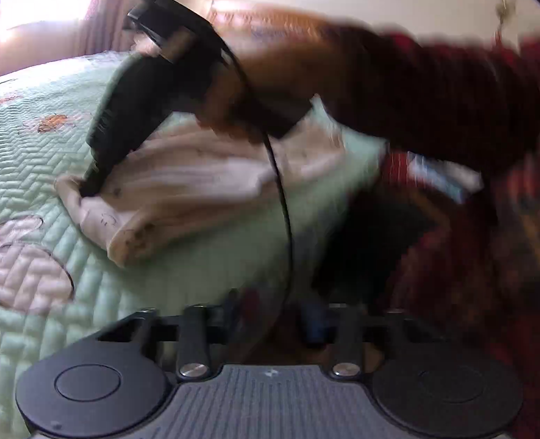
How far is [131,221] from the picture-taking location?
0.149 metres

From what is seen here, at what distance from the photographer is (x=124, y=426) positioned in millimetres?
34

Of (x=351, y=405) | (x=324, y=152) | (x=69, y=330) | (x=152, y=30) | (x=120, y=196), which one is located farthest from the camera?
(x=324, y=152)

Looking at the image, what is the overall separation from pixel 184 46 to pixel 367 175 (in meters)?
0.444

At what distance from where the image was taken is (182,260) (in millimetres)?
181

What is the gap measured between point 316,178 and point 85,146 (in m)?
0.333

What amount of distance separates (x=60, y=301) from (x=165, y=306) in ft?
0.232

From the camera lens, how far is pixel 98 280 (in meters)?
0.138

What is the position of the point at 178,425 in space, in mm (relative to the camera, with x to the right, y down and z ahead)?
(-19, 42, 38)

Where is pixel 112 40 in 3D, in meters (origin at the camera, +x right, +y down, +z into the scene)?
(-1.510, -1.761, 1.705)

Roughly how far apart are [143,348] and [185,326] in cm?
1.9

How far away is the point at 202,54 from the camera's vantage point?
0.157m

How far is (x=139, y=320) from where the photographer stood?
0.083 meters

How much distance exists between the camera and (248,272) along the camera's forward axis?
19.2cm

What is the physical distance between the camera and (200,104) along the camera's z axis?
0.590 ft

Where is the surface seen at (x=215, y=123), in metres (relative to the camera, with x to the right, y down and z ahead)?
(-0.044, -0.077, 0.194)

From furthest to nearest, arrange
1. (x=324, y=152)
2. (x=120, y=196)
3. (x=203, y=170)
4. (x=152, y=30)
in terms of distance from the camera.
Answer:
(x=324, y=152) > (x=203, y=170) > (x=120, y=196) > (x=152, y=30)

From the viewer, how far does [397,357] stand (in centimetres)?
6.0

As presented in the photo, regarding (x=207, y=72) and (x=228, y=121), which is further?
(x=228, y=121)

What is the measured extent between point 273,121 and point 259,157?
13.7cm

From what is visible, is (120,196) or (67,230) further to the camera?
(120,196)

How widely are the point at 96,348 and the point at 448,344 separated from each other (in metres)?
0.109

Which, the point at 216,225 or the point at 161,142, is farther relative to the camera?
the point at 161,142
